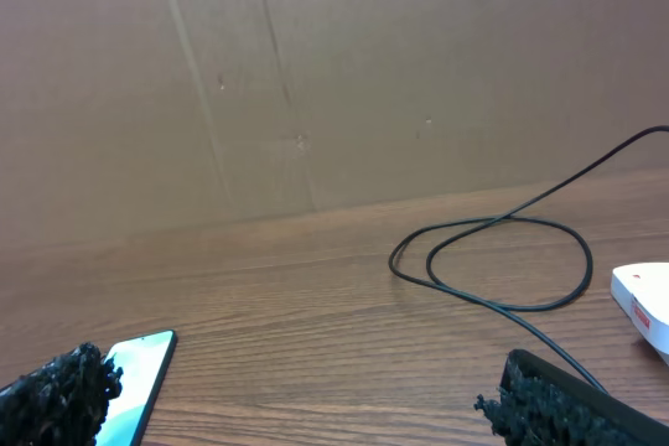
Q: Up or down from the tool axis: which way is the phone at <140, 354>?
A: Down.
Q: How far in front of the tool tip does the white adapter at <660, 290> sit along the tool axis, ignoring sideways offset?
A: 17.1 cm.
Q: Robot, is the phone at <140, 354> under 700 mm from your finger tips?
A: Yes.
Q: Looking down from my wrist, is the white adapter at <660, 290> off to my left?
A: No.
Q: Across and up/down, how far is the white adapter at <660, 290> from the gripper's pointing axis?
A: 25.4 cm right and 9.4 cm down.
